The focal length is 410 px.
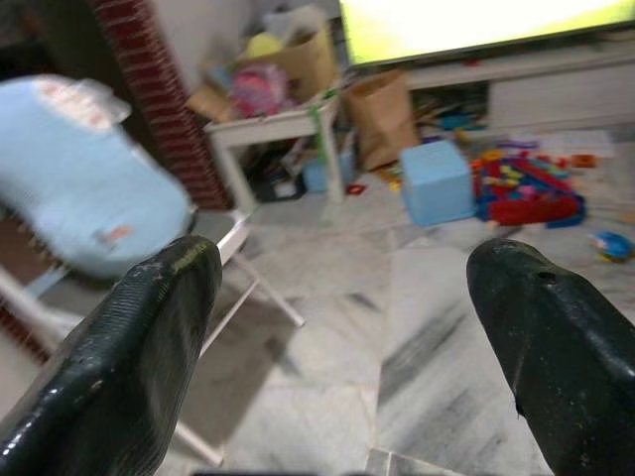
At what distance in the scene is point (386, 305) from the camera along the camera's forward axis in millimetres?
1145

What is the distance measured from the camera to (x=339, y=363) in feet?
3.37

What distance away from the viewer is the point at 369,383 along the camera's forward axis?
37.93 inches

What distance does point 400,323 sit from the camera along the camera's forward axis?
1084 millimetres

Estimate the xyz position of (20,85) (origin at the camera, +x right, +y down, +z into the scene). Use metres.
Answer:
(-0.600, -0.300, 0.809)

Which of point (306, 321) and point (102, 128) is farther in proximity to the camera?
point (306, 321)

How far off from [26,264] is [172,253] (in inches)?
39.03

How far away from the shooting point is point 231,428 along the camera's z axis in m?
0.95

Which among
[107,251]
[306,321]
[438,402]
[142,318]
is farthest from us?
[306,321]

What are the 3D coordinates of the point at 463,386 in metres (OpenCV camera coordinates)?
(0.320, 0.336, 0.905)

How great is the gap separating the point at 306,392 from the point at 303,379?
38mm

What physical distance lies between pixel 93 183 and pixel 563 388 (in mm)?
890

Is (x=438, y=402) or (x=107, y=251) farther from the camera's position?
(x=438, y=402)

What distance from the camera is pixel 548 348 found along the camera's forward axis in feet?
0.23

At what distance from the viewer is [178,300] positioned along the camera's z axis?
0.240ft

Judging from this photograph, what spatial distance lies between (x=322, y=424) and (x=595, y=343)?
94.3 centimetres

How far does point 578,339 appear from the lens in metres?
0.06

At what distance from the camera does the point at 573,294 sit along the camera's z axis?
69 millimetres

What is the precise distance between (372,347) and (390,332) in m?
0.06

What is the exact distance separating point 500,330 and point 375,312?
1070 mm

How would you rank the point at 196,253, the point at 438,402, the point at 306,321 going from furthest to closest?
the point at 306,321
the point at 438,402
the point at 196,253

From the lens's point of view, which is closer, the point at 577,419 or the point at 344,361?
the point at 577,419

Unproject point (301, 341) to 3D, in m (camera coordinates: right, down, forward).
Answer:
(-0.054, 0.288, 1.111)
